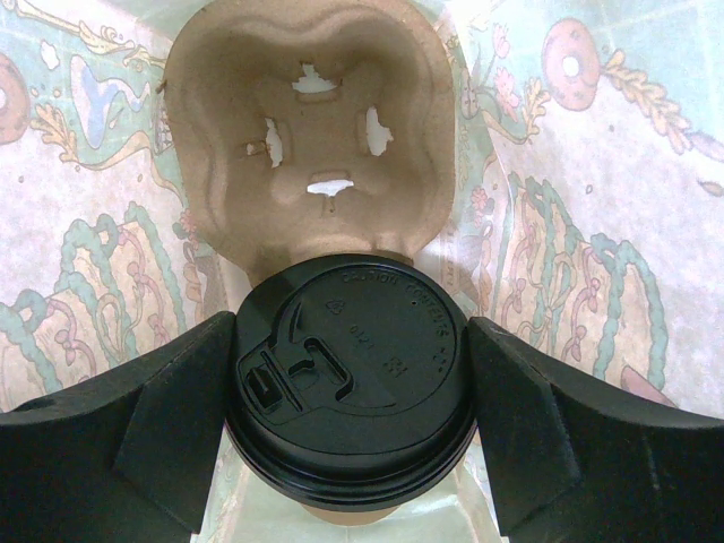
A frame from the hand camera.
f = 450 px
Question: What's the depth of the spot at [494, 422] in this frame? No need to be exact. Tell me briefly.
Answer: 115 millimeters, roughly.

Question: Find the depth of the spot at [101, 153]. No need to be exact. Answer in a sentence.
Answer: It's about 138 millimeters away.

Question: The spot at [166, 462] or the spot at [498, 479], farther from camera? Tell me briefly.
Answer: Farther: the spot at [498, 479]

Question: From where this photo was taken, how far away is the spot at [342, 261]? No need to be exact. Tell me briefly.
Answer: Close to 148 millimeters.

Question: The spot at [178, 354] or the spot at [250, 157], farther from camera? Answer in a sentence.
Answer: That would be the spot at [250, 157].

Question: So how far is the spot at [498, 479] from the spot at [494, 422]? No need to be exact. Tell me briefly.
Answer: Just about 14 millimeters.

